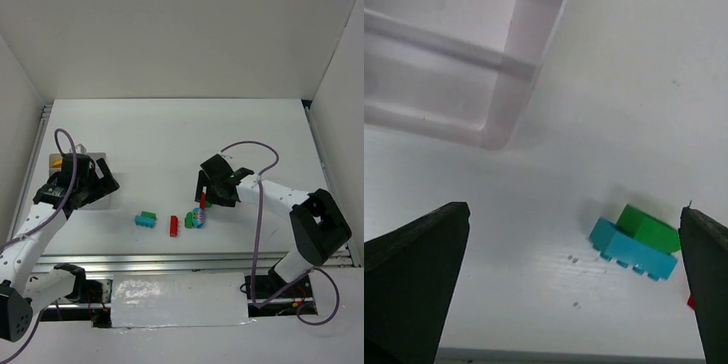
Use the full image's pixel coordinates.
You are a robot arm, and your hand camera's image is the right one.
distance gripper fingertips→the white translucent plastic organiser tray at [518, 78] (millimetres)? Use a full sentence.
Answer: The distance separating the white translucent plastic organiser tray at [518, 78] from the fingertips is 86 millimetres.
